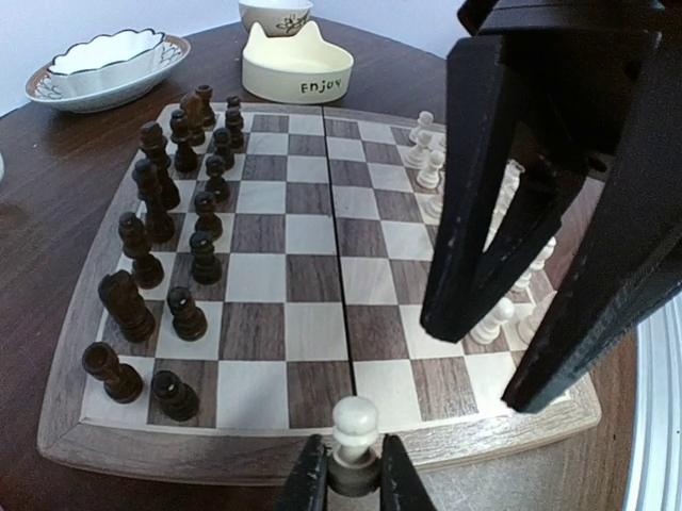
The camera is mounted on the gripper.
[request] How far away does the spot at x=499, y=172 sit from the point where this was shot? In m, please.
[reply] 0.080
[request] what depth is the spot at x=231, y=391 at
In m, please.
[reply] 0.139
[request] What's the depth of the spot at x=257, y=317 in this frame? In m, please.
[reply] 0.163
